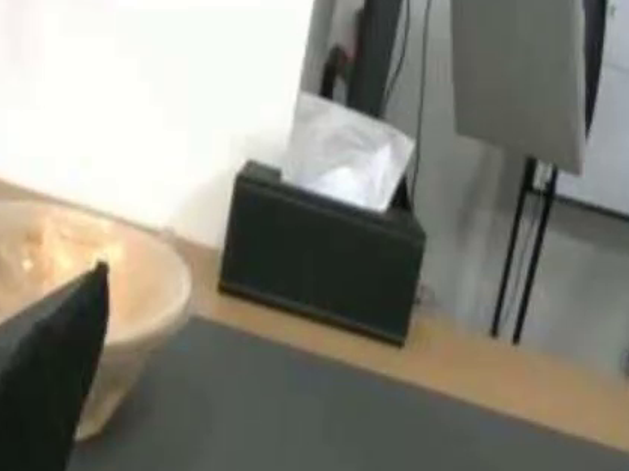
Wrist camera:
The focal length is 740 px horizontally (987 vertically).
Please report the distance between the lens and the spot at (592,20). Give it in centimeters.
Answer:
about 180.3 cm
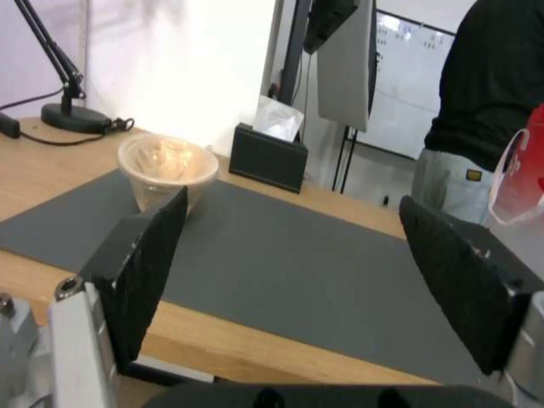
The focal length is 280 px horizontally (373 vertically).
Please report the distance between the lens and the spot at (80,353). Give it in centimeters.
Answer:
about 6.0 cm
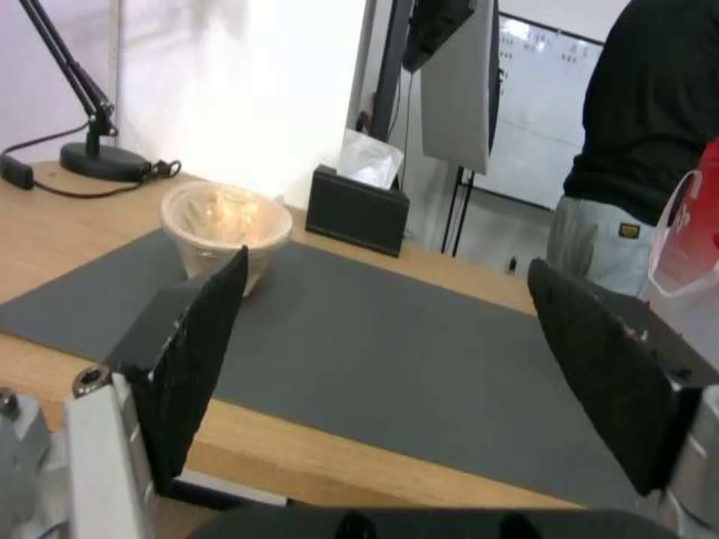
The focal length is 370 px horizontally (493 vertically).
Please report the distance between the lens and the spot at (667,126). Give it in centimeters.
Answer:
about 96.9 cm
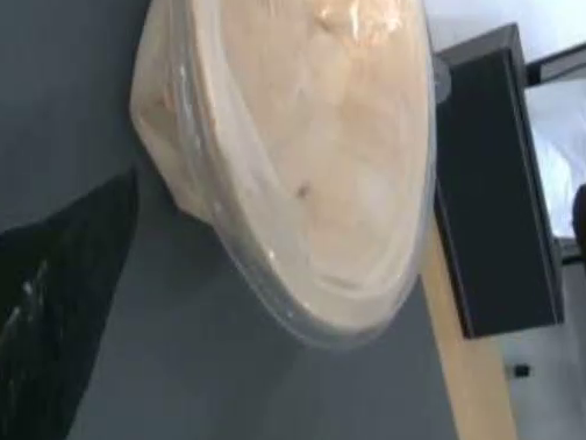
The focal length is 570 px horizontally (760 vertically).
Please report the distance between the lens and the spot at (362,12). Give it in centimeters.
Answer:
about 27.7 cm
